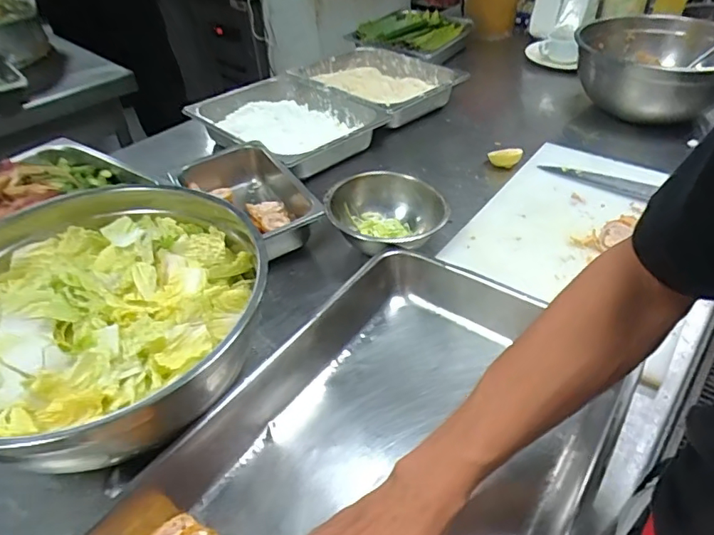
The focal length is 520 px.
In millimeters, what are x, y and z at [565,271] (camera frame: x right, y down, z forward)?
(282, 5, 705)

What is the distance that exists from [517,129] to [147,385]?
1009mm

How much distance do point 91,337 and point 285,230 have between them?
28.1 cm

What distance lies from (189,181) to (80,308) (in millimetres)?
395

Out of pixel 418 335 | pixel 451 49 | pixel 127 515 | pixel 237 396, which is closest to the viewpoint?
pixel 127 515

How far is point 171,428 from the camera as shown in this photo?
477 mm

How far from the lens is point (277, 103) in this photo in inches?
45.85

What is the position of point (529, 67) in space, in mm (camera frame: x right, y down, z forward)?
(473, -548, 1430)

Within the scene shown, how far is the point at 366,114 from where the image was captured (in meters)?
1.012

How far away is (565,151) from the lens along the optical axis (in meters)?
0.995

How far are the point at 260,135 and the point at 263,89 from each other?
118 mm

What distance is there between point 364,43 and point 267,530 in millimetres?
1266

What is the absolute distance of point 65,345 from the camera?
535 mm

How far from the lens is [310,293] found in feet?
2.409

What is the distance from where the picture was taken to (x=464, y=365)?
0.603 meters

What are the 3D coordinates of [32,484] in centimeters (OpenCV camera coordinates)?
(-31.6, 21.2, 51.3)

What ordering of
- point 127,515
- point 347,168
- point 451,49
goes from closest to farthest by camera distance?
point 127,515 < point 347,168 < point 451,49

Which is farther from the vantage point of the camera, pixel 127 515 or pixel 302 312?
pixel 302 312

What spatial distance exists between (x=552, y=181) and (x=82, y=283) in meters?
0.729

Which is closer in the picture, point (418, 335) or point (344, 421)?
point (344, 421)

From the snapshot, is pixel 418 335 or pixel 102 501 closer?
pixel 102 501

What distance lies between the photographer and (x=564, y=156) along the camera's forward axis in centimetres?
97.5

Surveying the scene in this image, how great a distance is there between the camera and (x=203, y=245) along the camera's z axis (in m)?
0.599
